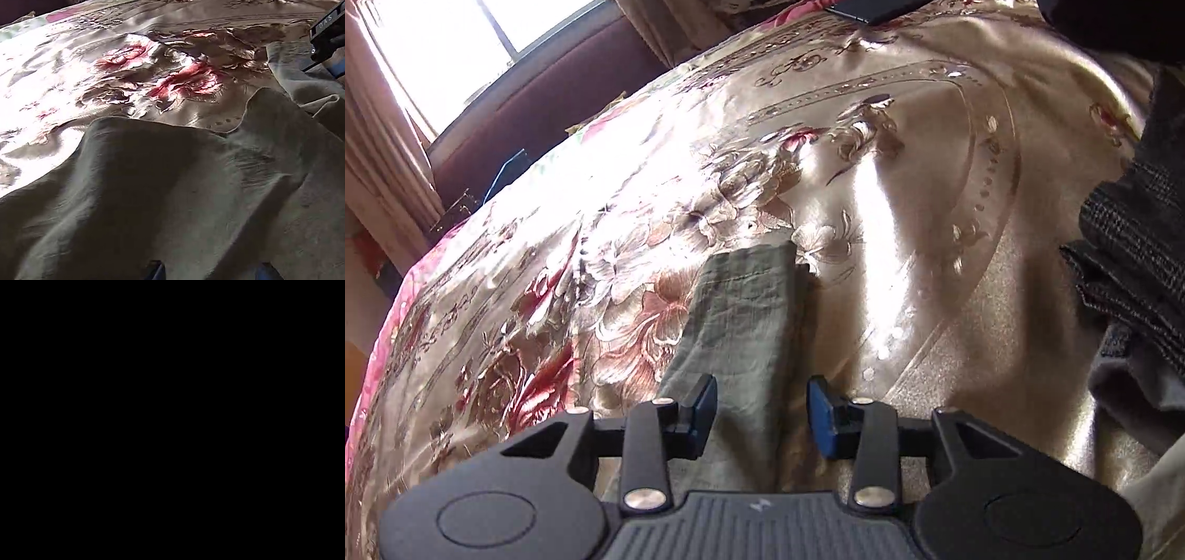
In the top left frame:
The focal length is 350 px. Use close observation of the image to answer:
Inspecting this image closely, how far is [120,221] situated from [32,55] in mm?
535

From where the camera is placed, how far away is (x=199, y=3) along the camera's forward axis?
0.761 metres

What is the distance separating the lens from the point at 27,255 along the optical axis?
0.189 meters

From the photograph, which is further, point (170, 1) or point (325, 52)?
point (170, 1)

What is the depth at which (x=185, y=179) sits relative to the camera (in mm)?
235

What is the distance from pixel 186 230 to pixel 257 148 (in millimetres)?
87

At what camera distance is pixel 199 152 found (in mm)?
252

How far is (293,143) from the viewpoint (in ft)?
0.795

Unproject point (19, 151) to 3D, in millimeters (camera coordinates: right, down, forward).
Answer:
(-156, 8, 330)

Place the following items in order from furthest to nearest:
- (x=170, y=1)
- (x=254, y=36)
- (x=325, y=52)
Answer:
1. (x=170, y=1)
2. (x=254, y=36)
3. (x=325, y=52)

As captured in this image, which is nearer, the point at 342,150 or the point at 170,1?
the point at 342,150

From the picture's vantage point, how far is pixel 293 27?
539mm

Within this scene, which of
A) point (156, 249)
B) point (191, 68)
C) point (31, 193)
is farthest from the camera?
point (191, 68)

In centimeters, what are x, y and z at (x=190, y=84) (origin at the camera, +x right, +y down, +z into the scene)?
(2.0, -6.4, 39.6)

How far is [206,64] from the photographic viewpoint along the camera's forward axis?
0.440 metres

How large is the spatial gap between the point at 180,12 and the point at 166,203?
1.964 feet

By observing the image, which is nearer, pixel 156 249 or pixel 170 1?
pixel 156 249

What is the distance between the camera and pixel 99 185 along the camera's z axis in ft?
0.722

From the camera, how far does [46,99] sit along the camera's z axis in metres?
0.436

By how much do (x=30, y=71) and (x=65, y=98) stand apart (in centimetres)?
17.0

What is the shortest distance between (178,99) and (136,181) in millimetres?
163

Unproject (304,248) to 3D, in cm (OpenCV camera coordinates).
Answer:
(7.6, 6.2, 18.4)

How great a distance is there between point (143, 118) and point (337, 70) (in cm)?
21.9
